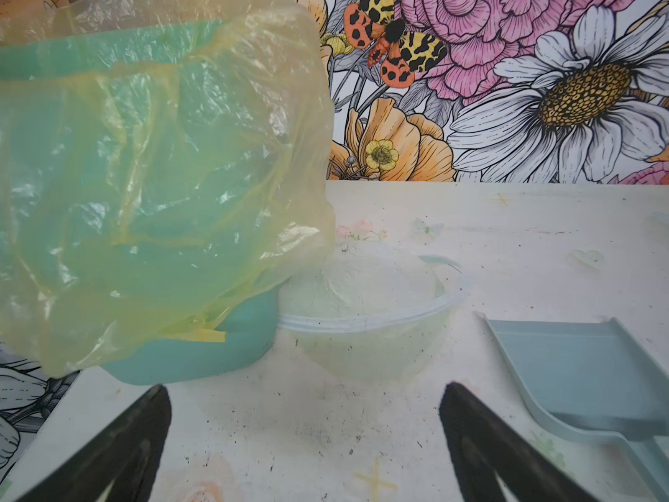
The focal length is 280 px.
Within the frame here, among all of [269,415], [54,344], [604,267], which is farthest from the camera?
[604,267]

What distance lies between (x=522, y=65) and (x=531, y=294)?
302 mm

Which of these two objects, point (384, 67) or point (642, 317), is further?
point (384, 67)

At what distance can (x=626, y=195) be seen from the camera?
1.600 ft

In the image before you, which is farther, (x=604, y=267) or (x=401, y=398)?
(x=604, y=267)

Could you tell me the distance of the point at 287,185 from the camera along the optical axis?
0.478ft

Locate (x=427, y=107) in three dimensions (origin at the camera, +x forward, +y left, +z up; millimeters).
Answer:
(464, -148, 218)

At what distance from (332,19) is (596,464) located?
53.1cm

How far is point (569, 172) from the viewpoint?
522mm

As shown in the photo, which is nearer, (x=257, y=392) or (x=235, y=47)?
(x=235, y=47)

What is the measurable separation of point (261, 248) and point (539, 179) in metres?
0.572

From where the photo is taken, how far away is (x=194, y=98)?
0.363 feet

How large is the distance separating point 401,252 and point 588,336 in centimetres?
20.6

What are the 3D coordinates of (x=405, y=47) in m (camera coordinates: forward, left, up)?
(0.413, -0.102, 0.278)

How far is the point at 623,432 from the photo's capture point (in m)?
0.261

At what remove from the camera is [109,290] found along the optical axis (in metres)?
0.095

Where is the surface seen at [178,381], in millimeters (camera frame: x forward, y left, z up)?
(270, 156, -121)

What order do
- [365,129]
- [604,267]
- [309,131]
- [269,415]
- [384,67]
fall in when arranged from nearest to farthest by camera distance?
[309,131]
[269,415]
[604,267]
[384,67]
[365,129]

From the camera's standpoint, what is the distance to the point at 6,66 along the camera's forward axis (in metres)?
0.196

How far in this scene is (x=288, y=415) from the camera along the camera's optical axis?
262 millimetres

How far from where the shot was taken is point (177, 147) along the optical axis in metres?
0.107

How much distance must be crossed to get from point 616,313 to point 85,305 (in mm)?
463

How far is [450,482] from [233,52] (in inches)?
11.99
